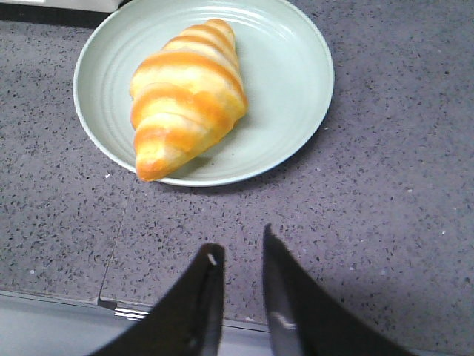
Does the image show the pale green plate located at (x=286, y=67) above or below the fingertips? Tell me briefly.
In the image, the pale green plate located at (x=286, y=67) is above the fingertips.
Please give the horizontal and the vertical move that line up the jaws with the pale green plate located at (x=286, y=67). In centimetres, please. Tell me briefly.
I'd say 4.0 cm to the right and 4.3 cm up.
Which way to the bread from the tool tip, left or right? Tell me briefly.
It's left for the bread.
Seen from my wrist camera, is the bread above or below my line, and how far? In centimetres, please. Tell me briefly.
I'd say 3.4 cm up.
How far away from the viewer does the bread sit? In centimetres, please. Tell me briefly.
Estimated at 23.4 cm.
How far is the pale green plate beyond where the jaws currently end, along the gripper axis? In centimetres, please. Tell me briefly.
Approx. 22.4 cm.
